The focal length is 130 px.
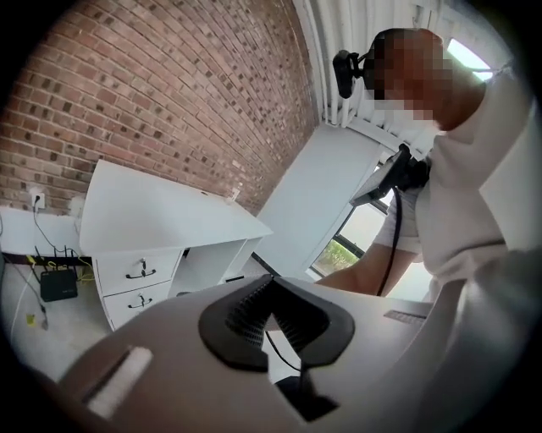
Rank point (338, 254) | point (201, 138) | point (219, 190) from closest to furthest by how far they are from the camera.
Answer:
point (201, 138) → point (219, 190) → point (338, 254)

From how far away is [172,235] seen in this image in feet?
1.203

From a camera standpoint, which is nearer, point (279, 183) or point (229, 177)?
point (229, 177)

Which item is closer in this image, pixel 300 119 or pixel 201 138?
pixel 201 138

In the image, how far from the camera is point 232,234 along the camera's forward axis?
2.227 feet

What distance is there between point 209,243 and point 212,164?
77.8 cm

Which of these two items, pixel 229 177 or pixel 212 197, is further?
pixel 229 177

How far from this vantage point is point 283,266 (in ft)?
6.604

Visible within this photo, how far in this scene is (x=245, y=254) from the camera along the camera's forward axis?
4.176 ft

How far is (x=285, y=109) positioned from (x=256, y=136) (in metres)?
0.511

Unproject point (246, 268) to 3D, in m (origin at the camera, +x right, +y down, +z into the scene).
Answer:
(-0.367, 0.782, 1.766)

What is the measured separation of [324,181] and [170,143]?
1939 mm

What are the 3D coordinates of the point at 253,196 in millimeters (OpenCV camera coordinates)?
(-248, -260, 1781)

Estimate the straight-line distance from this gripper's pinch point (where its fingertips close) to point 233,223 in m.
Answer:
0.765

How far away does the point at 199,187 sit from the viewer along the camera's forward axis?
3.303ft

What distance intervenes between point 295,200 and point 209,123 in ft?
5.178

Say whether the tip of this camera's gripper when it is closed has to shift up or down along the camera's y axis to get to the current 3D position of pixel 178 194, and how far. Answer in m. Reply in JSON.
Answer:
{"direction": "up", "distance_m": 0.174}

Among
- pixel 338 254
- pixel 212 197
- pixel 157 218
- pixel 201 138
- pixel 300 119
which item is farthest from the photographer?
pixel 338 254

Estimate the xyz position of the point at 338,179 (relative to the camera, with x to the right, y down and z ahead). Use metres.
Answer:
(1.036, -0.548, 1.811)

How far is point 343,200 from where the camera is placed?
177.3 centimetres

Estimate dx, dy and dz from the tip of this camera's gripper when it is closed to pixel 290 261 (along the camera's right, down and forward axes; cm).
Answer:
(29.6, 70.4, 187.5)

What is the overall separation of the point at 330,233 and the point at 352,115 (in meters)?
1.948

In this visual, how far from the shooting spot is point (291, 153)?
6.134ft

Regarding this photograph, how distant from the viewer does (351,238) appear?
199.2 cm

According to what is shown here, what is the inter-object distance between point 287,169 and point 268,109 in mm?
1107

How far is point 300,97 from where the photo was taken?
3.966ft

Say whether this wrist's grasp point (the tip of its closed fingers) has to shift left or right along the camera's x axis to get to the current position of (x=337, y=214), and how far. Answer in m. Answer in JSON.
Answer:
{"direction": "right", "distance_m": 0.984}
